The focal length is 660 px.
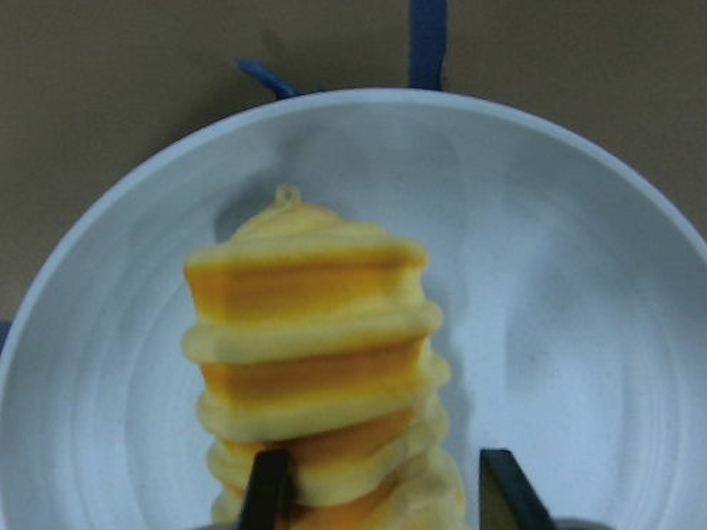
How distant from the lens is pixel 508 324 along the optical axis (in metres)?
0.191

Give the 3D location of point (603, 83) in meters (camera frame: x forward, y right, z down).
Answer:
(0.180, 0.067, -0.049)

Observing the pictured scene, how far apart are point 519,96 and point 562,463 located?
4.27 inches

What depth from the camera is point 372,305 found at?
15.2cm

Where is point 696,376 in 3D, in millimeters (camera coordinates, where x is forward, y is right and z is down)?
(179, 91, 30)

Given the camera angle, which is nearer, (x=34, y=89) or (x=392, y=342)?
(x=392, y=342)

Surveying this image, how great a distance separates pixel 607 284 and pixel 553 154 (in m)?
0.044

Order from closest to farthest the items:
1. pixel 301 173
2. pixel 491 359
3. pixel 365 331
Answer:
pixel 365 331, pixel 301 173, pixel 491 359

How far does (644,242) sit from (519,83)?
5.3 cm

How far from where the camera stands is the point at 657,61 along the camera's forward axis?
17.9 cm

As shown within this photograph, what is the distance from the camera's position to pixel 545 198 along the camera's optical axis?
174mm

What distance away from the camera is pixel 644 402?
0.191 metres

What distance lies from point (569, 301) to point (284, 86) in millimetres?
99

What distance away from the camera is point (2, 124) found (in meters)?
0.177

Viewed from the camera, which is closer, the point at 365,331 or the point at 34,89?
the point at 365,331

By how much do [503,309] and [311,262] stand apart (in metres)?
0.069

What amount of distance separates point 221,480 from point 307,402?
1.38 inches

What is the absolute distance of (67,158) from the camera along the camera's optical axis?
0.180 meters

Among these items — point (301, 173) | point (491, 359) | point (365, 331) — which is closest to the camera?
point (365, 331)

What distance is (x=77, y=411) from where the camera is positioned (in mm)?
184

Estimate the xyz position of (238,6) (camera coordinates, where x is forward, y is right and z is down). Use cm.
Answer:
(17.2, -3.0, -6.8)

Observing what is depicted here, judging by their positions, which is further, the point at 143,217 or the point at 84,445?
the point at 84,445

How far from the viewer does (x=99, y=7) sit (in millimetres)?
171
